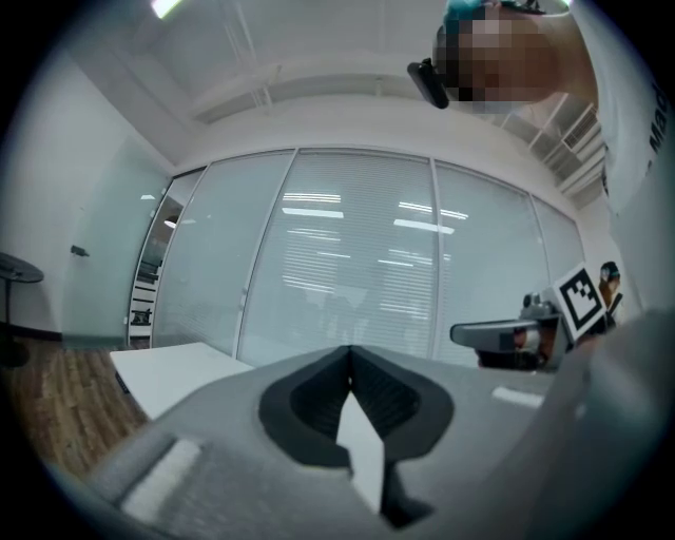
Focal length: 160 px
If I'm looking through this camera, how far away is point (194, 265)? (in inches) ~39.7 inches.
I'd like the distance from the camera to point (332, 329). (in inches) ~32.5 inches.
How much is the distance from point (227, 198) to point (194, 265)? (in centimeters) ~62.8 centimeters.
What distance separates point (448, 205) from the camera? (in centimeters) ~99.3 centimeters.
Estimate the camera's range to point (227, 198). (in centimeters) ~115.2 centimeters.
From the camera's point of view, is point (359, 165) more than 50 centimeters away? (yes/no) Yes.
